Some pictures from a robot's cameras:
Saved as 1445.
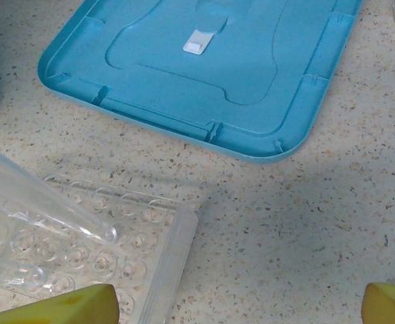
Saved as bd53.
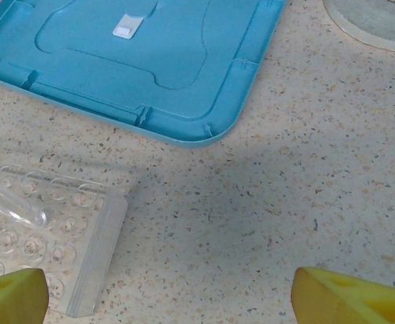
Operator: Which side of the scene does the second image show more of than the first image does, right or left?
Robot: right
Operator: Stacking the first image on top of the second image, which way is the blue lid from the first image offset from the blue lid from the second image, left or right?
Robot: right
